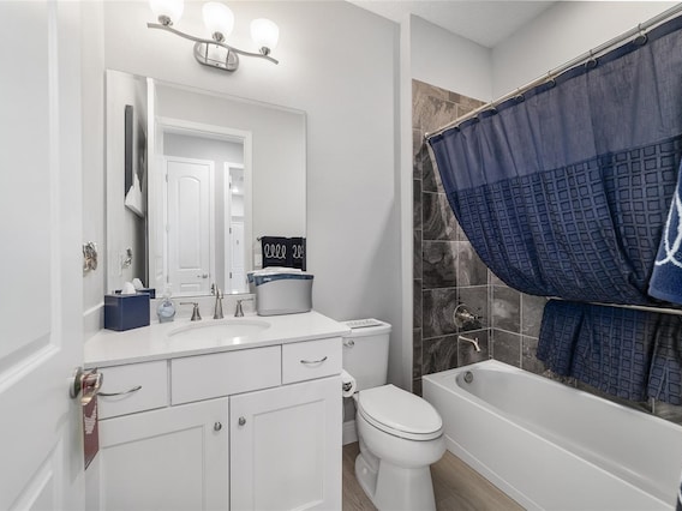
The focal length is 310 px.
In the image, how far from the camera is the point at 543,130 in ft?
4.66

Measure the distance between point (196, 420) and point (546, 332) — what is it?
1871mm

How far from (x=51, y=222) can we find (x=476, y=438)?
199 centimetres

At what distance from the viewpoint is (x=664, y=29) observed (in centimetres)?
105

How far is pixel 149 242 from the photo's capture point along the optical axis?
1437 mm

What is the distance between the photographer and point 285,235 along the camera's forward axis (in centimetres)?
173

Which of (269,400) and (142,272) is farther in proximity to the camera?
(142,272)

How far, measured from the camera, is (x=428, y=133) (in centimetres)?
206

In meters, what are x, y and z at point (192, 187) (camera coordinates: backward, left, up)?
(-1.52, 0.74, 0.34)

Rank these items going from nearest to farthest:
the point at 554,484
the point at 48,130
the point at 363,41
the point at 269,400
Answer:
the point at 48,130 < the point at 269,400 < the point at 554,484 < the point at 363,41

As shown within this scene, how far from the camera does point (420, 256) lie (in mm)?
2049

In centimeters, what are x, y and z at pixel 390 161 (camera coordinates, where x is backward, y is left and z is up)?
(-210, -33, 64)

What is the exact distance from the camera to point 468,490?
1.57m

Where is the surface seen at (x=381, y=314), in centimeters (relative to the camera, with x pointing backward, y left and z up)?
(-207, -27, -40)

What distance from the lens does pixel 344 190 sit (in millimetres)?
1925

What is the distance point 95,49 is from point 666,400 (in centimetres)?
279

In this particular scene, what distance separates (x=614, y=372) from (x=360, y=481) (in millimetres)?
1358

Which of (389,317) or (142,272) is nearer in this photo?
(142,272)

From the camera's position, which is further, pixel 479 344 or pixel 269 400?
pixel 479 344

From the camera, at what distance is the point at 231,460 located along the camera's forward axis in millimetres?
1095

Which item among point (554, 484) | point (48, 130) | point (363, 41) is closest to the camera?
point (48, 130)

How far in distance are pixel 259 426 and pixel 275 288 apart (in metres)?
0.65

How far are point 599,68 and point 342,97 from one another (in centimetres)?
123
